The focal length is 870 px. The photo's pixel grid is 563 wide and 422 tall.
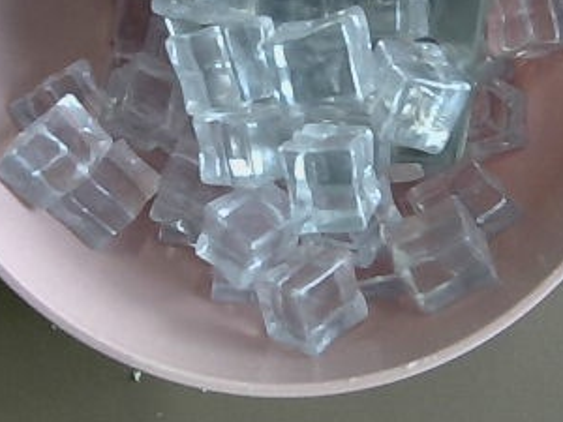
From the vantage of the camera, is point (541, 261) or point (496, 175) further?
point (496, 175)

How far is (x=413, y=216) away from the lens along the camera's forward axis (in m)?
0.25

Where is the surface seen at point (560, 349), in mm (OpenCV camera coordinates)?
(103, 51, 325)

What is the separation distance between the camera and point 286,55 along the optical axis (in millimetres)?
224

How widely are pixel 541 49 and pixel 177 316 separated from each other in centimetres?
13.6

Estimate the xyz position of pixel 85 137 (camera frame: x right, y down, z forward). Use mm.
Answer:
(-58, -22, 253)

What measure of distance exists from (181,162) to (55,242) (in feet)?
0.14

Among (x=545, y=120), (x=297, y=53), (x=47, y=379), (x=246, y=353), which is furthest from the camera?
(x=47, y=379)

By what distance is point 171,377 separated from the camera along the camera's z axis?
0.744ft

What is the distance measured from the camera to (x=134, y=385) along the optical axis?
32.9 cm

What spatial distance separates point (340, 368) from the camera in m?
0.23

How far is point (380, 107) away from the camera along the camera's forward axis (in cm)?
22.5

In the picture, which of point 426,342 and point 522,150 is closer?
point 426,342

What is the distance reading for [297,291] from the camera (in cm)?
24.0

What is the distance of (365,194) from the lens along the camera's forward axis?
233mm

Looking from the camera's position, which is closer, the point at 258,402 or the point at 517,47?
the point at 517,47

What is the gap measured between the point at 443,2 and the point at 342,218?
0.06 m

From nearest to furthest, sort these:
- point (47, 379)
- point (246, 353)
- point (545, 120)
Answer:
point (246, 353) → point (545, 120) → point (47, 379)

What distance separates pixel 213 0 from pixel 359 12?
0.04 meters

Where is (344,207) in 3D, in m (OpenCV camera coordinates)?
(0.017, -0.001, 0.231)

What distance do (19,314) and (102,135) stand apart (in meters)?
0.10

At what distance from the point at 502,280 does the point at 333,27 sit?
3.28 inches

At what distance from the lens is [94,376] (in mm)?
329
